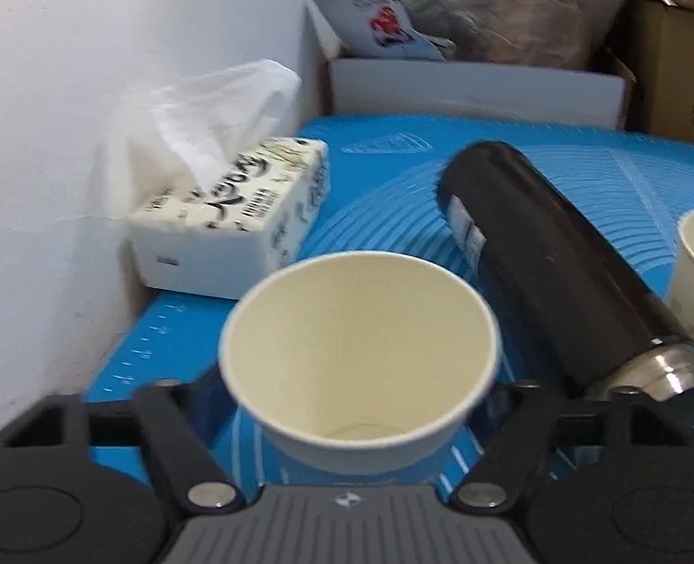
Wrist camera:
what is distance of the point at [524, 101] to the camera around 48 centimetres
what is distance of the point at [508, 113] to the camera around 50 centimetres
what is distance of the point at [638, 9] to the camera around 48 centimetres
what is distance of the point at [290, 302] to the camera around 14 centimetres
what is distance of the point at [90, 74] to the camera around 21 centimetres
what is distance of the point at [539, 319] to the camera around 17 centimetres
